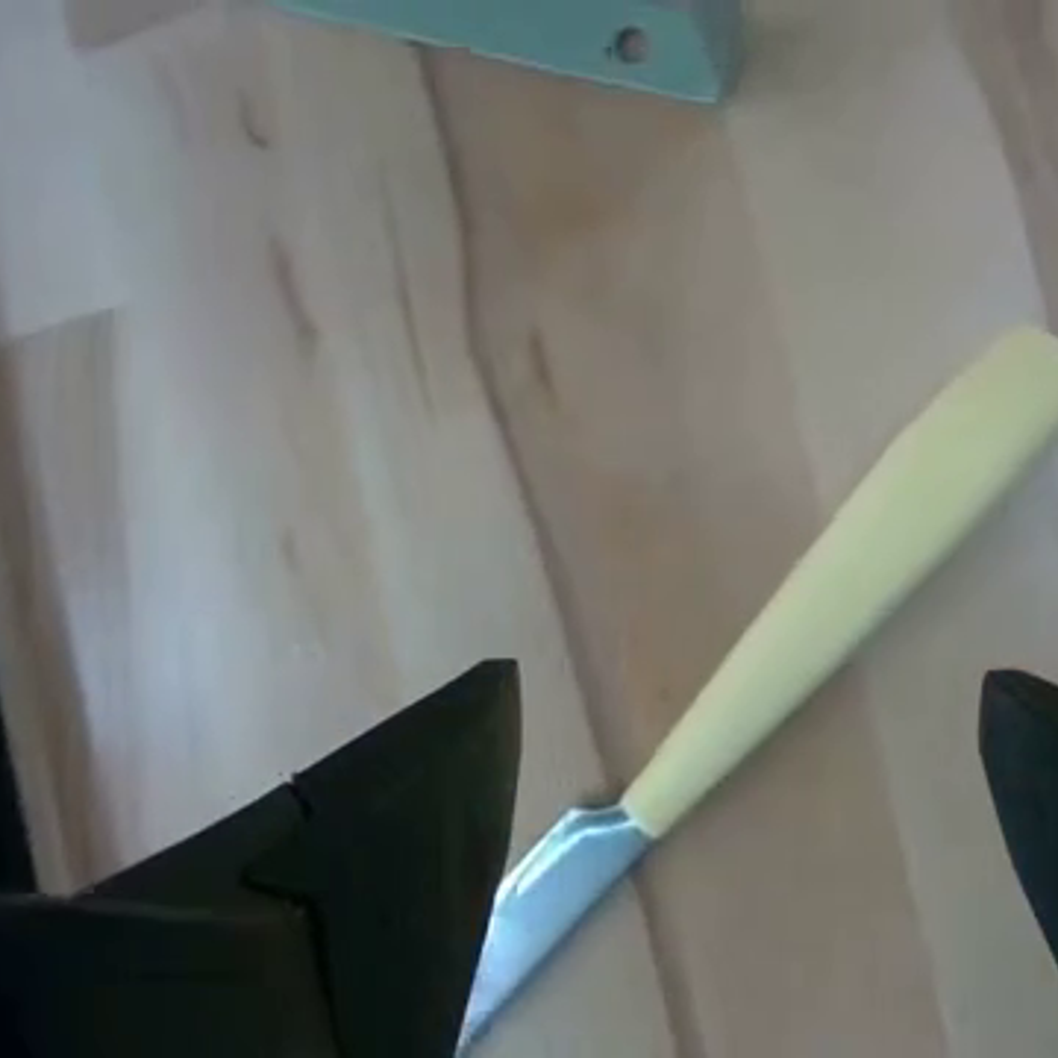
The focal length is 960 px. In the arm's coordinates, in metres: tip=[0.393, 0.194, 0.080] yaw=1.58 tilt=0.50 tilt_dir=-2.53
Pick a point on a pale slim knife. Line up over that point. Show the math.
Pale slim knife: at (974, 439)
Spot straight below the gripper: (821, 669)
Gap right in the picture ≈ 0.025 m
Gap up in the picture ≈ 0.037 m
Picture right, in the arm's axes = (cos(yaw), sin(yaw)) = (cos(1.58), sin(1.58)) = (-0.009, 1.000)
Picture up, in the arm's axes = (-sin(yaw), cos(yaw)) = (-1.000, -0.009)
Move = gap right · picture right + gap up · picture up = 0.025 · (-0.009, 1.000) + 0.037 · (-1.000, -0.009) = (-0.037, 0.025) m
Target = tip + move = (0.393, 0.194) + (-0.037, 0.025) = (0.356, 0.219) m
Length of the move = √((-0.037)² + 0.025²) = 0.045 m
Already lined up (within 0.02 m)? 0.045 ≥ 0.02, so no
